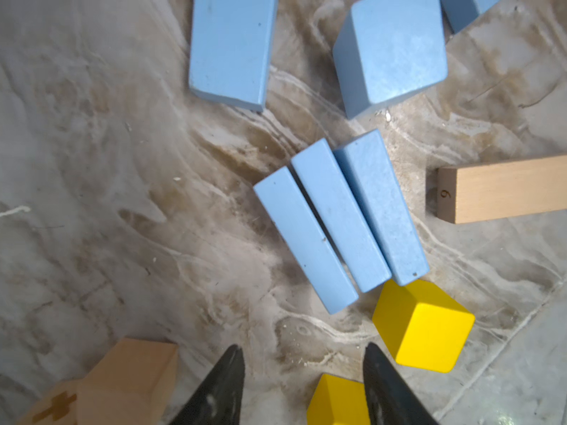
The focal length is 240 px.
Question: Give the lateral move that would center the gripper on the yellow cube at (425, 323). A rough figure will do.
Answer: 2 inches right.

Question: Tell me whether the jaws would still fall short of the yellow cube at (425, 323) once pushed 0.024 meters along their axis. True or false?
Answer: False.

